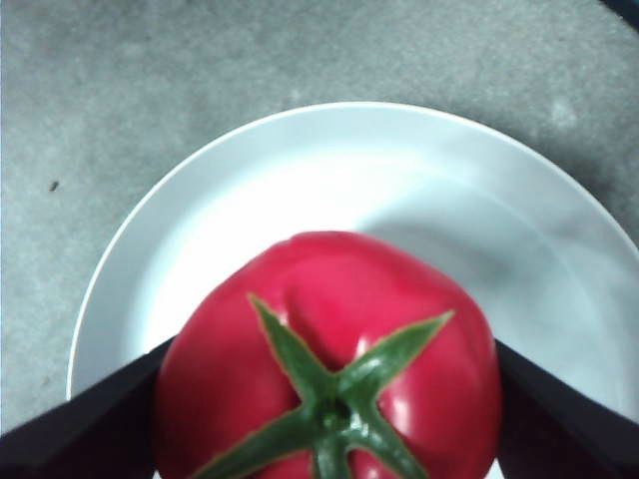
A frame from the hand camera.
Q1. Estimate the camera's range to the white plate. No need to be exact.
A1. 13 centimeters.

